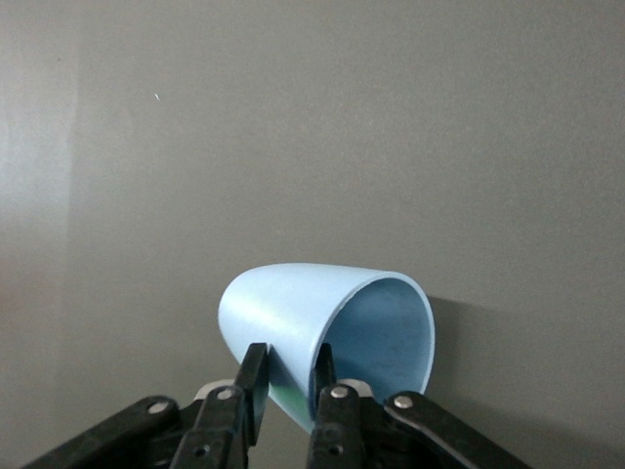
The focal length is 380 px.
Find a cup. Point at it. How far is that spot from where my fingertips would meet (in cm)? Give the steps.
Where the fingertips would meet: pixel (291, 381), depth ≈ 16.4 cm
Cup: pixel (293, 313), depth ≈ 15.1 cm
Forward = object depth - fingertip depth = 15.1 - 16.4 = -1.3 cm
Right of the fingertips ≈ 0.2 cm
Down from the fingertips ≈ -3.3 cm
Distance = sqrt(forward^2 + right^2 + down^2) = sqrt((-1.3)^2 + 0.2^2 + (-3.3)^2) = 3.6 cm
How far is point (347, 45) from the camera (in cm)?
23.6
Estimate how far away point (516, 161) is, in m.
0.19
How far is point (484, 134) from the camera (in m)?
0.19
